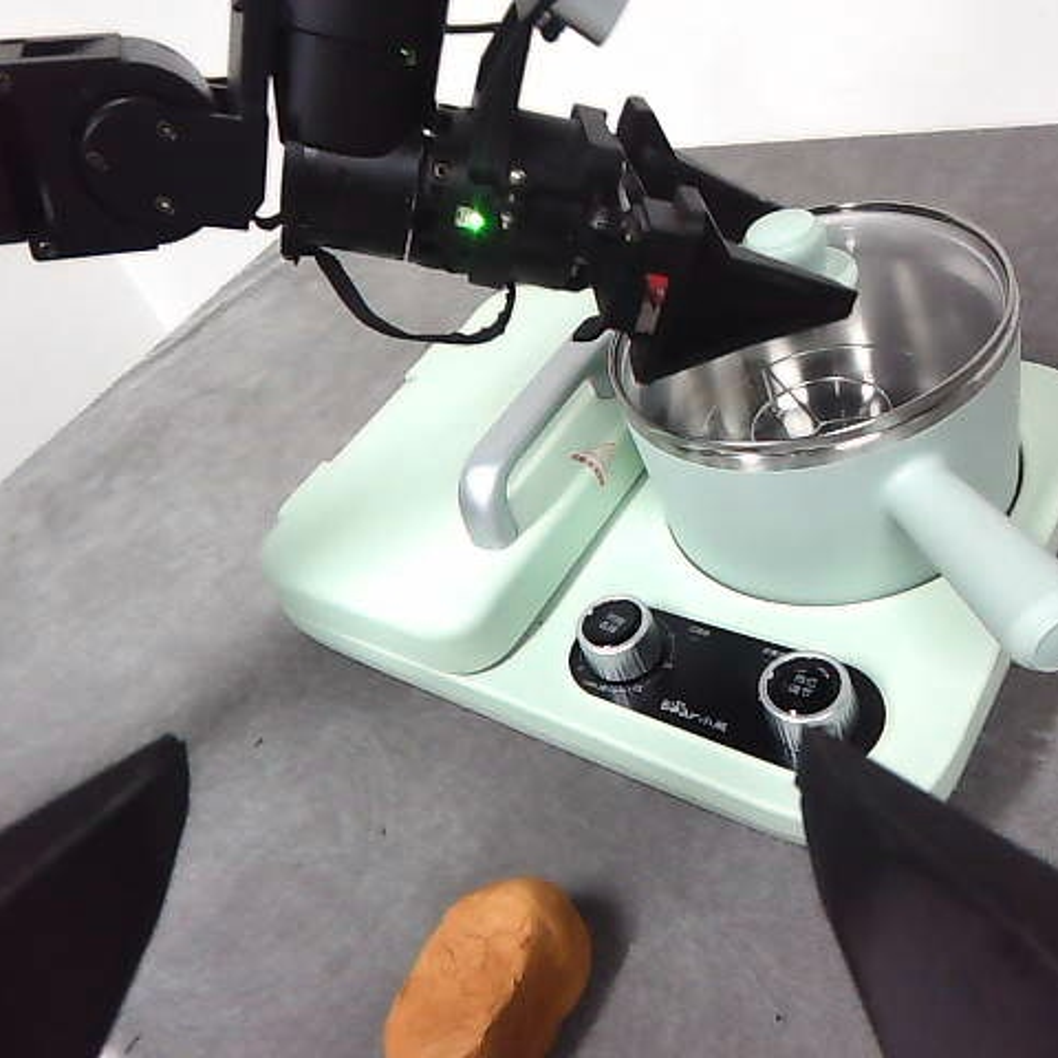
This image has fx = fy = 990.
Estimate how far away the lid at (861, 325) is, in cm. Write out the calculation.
Actual size ≈ 13.9 cm
Opposite edges: (677, 452), (989, 237)
Size in the image = √((989 − 677)² + (452 − 237)²) = 379 px
Distance from the camera = focal length × actual size ÷ size in the image = 990 × 13.9 ÷ 379 = 36.3 cm
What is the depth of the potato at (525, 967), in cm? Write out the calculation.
Actual size ≈ 6.8 cm
Opposite edges: (413, 967), (589, 967)
Size in the image = 589 − 413 = 176 px
Distance from the camera = focal length × actual size ÷ size in the image = 990 × 6.8 ÷ 176 = 38.2 cm
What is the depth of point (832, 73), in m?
0.753
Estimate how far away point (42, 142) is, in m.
0.301
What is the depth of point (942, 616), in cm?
38.7
